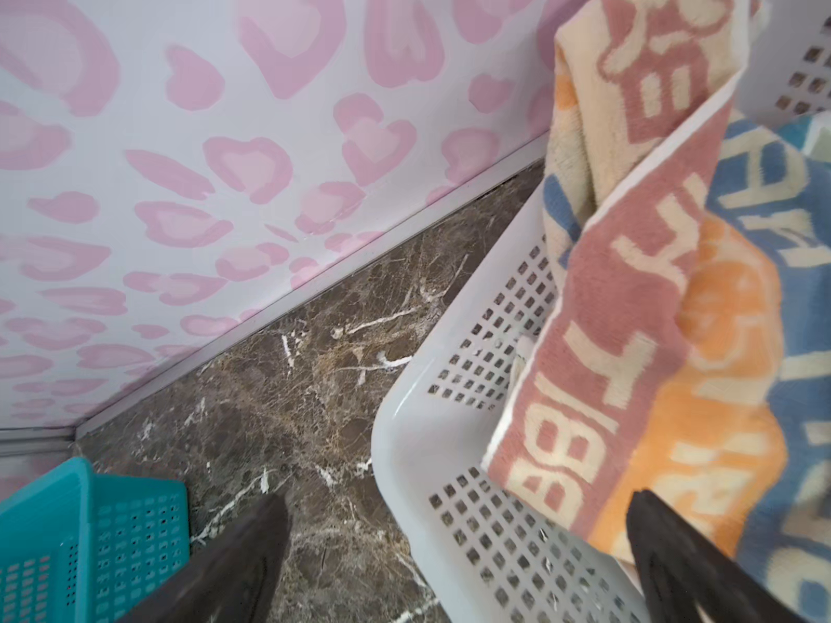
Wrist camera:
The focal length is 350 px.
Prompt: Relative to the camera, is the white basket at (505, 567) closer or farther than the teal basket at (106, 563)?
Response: closer

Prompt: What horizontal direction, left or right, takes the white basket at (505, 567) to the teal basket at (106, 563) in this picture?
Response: left

